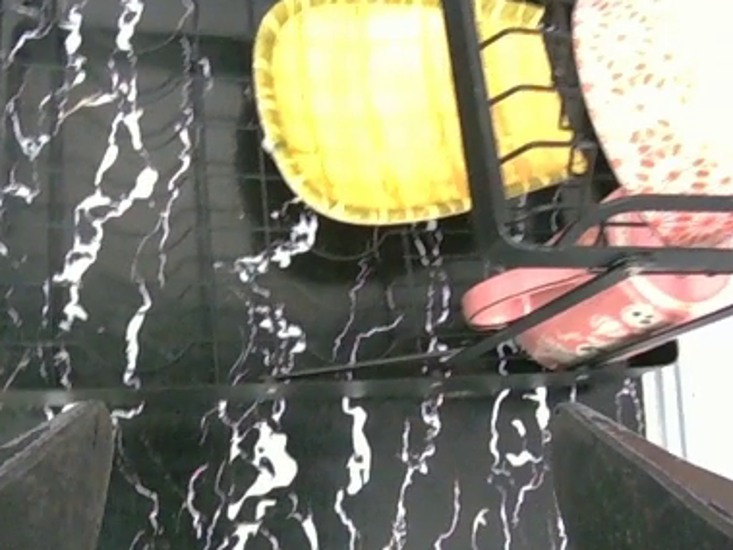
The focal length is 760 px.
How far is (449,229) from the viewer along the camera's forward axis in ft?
1.755

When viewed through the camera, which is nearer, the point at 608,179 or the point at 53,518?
the point at 53,518

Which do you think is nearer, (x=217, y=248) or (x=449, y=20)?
(x=449, y=20)

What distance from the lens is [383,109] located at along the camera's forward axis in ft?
1.696

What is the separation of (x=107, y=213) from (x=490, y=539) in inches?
12.39

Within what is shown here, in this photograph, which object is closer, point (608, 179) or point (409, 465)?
point (608, 179)

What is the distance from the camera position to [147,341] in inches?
17.75

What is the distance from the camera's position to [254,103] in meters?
0.526

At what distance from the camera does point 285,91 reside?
1.579 ft

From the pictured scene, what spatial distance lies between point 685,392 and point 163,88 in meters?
0.419

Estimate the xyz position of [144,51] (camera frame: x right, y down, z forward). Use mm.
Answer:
(-151, -151, 516)

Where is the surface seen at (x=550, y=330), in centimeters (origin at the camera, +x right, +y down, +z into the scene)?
(10.9, 3.3, 45.5)

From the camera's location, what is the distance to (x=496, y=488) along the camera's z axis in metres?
0.481

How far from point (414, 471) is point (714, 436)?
227 mm

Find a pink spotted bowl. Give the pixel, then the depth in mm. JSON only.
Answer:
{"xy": [699, 72], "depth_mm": 260}

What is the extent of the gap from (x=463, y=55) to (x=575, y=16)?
48mm

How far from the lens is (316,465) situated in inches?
17.88

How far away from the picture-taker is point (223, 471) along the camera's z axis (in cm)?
43.8

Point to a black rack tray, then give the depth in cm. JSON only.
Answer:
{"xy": [20, 142], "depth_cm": 47.0}

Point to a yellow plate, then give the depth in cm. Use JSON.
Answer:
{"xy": [368, 101], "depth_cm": 51.6}
